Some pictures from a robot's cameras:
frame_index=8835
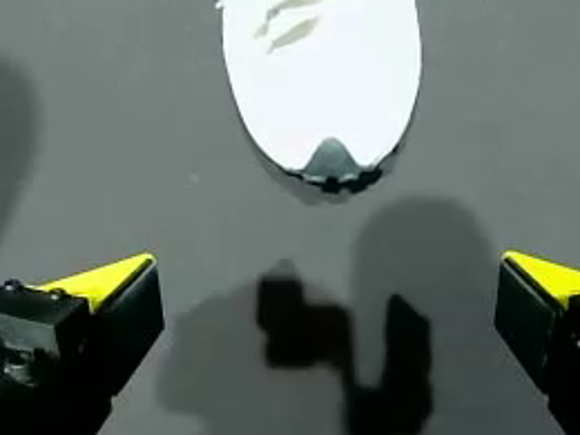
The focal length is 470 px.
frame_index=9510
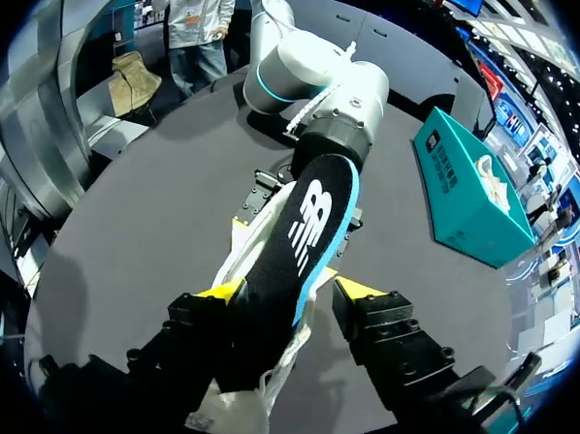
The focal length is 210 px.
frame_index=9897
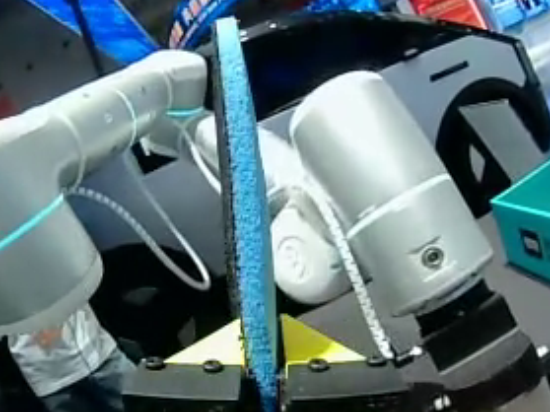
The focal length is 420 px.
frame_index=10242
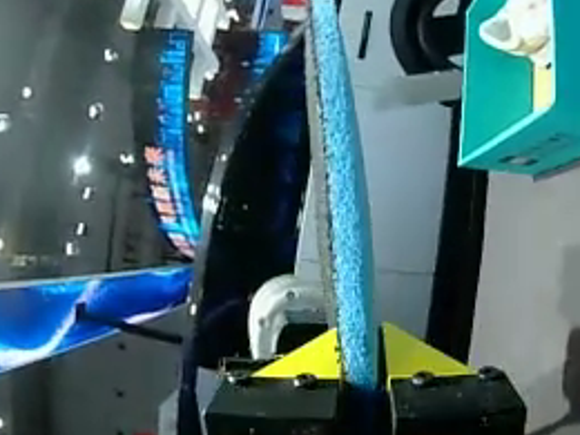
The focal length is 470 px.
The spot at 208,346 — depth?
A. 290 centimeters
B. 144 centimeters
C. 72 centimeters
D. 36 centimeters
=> A
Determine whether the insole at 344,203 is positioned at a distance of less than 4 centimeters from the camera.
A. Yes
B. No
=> B
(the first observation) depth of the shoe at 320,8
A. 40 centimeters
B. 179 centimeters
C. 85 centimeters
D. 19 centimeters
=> D
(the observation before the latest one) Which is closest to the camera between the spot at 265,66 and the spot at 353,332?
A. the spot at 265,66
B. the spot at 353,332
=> B
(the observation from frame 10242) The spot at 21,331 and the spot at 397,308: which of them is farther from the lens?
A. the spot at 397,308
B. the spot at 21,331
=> B
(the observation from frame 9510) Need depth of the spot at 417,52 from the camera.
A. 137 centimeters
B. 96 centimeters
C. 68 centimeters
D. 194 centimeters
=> A
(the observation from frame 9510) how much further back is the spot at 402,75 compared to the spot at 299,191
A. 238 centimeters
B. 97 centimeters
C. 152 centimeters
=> C
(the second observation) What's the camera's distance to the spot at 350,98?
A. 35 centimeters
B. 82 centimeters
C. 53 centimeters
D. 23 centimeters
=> D
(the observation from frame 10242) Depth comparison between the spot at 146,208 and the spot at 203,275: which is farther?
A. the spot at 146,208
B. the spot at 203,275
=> A
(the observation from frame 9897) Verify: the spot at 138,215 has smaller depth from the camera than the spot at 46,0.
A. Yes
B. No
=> A
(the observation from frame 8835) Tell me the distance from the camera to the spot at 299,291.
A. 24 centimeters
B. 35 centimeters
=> A
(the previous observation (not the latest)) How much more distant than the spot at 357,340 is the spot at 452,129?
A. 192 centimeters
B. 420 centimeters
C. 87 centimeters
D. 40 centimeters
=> A
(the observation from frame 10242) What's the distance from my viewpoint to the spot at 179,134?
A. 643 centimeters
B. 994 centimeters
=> A
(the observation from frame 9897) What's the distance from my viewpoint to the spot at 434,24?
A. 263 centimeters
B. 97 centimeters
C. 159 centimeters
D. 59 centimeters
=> A
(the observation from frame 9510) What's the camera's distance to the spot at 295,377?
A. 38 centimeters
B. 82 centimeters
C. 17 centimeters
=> C
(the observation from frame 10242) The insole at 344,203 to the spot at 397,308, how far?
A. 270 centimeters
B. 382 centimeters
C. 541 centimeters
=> A
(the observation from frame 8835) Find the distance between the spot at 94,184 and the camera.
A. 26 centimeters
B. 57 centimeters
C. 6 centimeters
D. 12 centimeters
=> A
